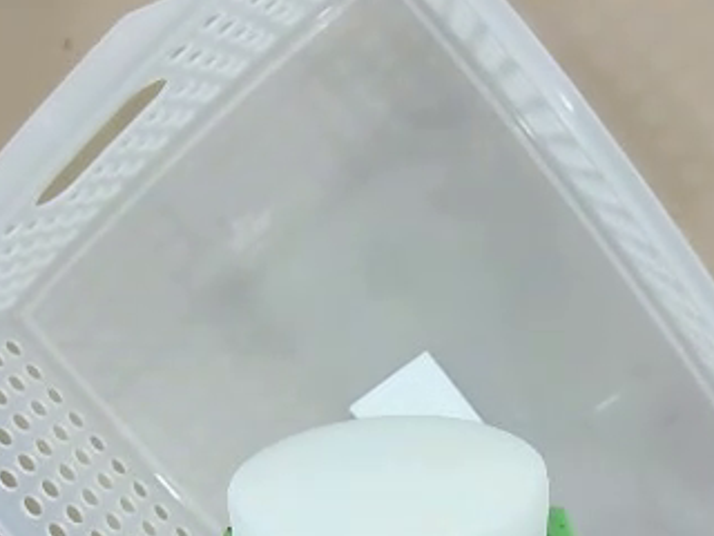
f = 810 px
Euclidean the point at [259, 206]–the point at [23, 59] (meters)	0.107
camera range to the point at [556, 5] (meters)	0.252
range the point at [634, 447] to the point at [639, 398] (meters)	0.019
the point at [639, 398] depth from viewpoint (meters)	0.272
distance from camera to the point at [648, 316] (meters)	0.266
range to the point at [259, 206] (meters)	0.277
